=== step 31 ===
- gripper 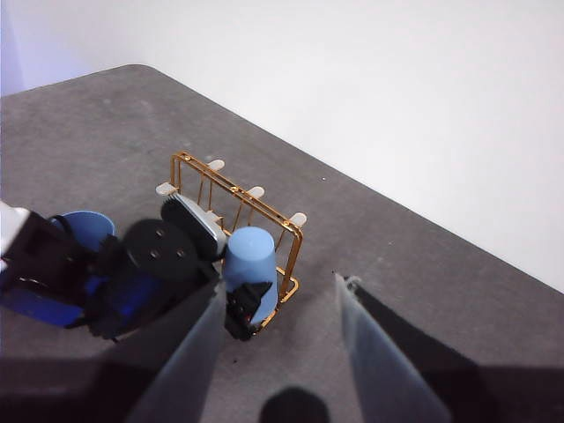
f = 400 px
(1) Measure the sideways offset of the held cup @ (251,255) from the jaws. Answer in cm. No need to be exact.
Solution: 3 centimeters to the left
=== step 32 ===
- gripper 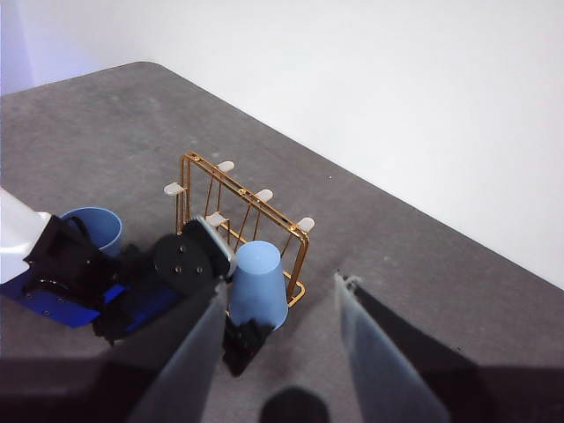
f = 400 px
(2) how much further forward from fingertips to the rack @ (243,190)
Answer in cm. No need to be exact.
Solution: about 38 centimeters
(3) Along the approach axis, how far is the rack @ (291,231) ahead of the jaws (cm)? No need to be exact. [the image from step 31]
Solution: about 35 centimeters
